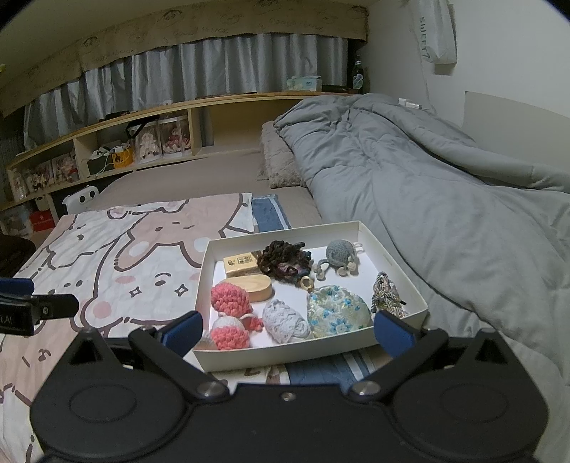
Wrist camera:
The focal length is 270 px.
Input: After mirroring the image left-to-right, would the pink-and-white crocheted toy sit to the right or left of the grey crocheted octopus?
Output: Right.
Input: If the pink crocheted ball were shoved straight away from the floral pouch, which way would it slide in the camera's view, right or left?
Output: Left.
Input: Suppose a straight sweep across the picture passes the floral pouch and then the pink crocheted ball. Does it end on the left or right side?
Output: Left.
